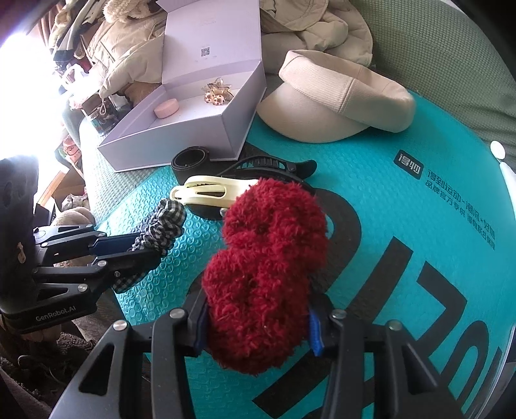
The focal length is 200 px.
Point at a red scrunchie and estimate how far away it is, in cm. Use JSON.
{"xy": [264, 274], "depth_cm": 8.8}
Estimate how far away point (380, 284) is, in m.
0.128
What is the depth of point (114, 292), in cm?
16.3
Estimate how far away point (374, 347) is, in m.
0.062
